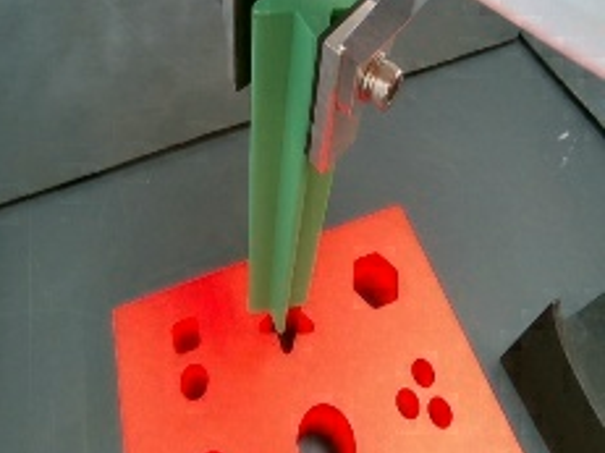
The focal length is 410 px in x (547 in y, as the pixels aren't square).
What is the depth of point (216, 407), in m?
0.258
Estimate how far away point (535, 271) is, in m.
0.363
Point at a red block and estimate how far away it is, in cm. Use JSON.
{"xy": [386, 370], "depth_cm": 27.0}
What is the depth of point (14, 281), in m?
0.352
